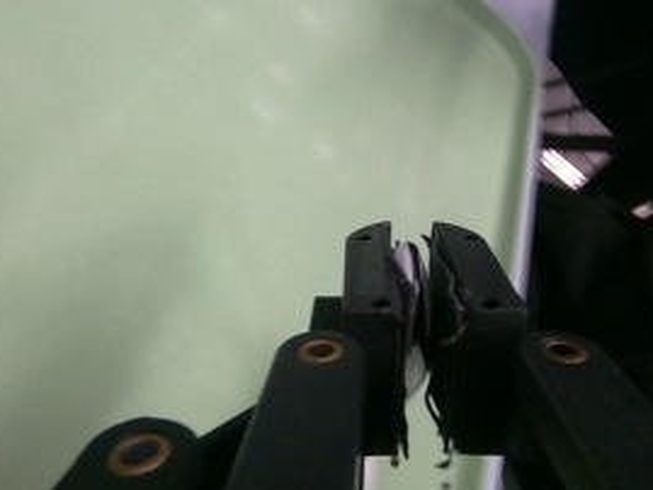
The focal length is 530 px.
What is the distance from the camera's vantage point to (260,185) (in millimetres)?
218

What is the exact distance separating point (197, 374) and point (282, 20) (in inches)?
6.87

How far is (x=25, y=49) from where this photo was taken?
19.2 centimetres

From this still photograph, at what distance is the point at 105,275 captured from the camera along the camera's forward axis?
17.6 cm

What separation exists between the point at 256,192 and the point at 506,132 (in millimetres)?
179

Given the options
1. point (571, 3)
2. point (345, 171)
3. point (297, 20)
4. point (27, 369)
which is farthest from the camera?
point (571, 3)

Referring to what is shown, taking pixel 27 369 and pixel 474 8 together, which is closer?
pixel 27 369

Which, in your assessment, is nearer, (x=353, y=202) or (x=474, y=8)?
(x=353, y=202)

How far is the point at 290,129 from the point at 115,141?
0.074 metres

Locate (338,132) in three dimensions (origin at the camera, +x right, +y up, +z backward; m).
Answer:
(0.006, 0.053, -0.250)

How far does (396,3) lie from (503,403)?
0.290 metres

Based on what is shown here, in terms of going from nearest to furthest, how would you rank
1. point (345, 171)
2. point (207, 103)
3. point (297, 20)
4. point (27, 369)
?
1. point (27, 369)
2. point (207, 103)
3. point (345, 171)
4. point (297, 20)

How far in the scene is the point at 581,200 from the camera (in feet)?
1.085

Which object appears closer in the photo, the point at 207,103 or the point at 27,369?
the point at 27,369

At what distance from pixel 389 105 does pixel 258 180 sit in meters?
0.095

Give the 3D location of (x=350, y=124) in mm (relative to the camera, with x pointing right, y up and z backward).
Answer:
(12, 58, -256)

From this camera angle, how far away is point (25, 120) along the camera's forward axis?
0.598ft

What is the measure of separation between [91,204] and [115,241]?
1.5 cm

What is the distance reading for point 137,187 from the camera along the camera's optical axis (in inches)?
7.57

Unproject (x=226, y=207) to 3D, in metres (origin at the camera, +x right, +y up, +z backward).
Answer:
(-0.038, 0.014, -0.207)

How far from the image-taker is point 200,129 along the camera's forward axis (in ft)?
0.701

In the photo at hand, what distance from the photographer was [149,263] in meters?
0.184

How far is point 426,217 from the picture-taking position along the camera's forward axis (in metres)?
0.258
